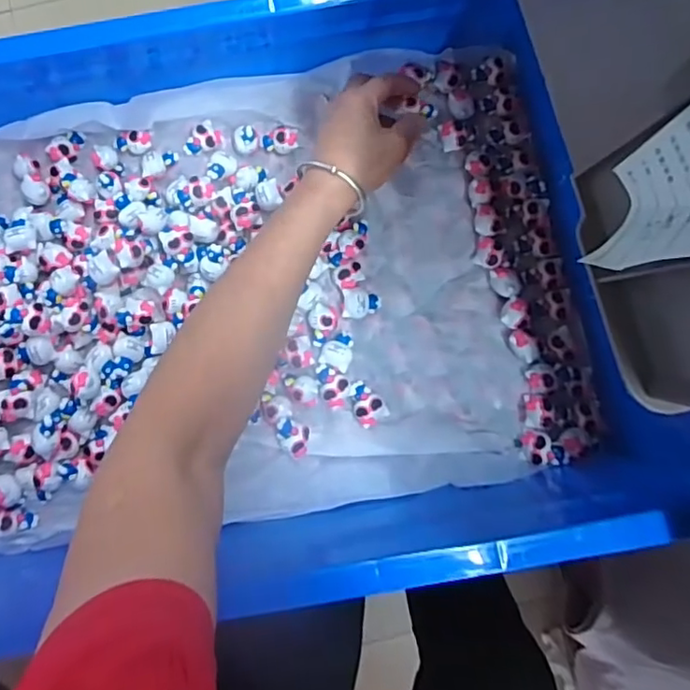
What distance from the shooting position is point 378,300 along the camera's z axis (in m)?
0.505

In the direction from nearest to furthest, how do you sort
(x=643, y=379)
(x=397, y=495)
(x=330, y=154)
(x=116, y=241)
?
(x=643, y=379) < (x=330, y=154) < (x=116, y=241) < (x=397, y=495)

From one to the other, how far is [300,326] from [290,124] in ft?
0.594

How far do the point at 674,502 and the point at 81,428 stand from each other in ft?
1.406

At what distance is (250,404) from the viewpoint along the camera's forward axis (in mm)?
368

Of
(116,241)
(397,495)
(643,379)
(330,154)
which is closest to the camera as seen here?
(643,379)

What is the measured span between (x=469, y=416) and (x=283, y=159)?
272mm

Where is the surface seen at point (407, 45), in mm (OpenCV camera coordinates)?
(55, -261, 470)

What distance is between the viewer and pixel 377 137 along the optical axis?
0.407 metres

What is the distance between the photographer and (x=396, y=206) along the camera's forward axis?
50.5 centimetres

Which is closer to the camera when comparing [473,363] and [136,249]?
[136,249]

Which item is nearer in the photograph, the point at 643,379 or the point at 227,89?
the point at 643,379

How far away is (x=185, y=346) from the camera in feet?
1.117

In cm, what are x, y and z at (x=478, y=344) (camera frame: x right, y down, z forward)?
(11.0, -0.6, 51.8)

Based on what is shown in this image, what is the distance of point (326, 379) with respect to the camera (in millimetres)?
493

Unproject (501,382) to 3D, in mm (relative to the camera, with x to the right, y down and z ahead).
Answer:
(127, 25, 520)

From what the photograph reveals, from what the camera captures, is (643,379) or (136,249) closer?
(643,379)

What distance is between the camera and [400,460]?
20.08 inches

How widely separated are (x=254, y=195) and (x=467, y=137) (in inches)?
7.59

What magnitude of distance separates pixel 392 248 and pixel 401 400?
0.130 m

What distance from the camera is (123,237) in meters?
0.454

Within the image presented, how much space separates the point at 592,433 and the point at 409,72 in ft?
1.096

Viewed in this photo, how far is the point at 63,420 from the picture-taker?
1.555 ft
